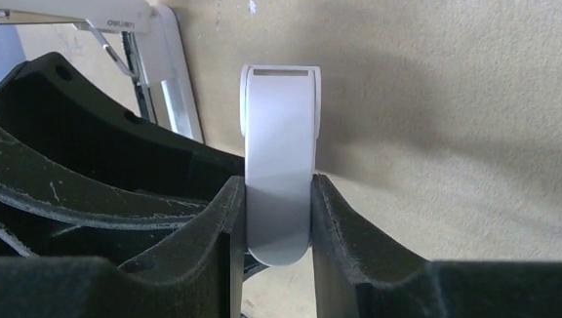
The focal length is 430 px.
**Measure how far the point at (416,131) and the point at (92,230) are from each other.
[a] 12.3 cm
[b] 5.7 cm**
[a]

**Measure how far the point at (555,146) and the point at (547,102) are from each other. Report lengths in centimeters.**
1.4 cm

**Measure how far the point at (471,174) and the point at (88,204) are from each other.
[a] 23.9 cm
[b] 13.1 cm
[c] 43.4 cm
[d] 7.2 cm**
[b]

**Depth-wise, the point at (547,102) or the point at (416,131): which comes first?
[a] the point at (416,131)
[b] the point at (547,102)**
[b]

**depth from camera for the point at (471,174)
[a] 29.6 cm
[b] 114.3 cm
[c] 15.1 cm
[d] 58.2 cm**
[c]

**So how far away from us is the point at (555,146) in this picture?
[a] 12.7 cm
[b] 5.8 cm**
[a]

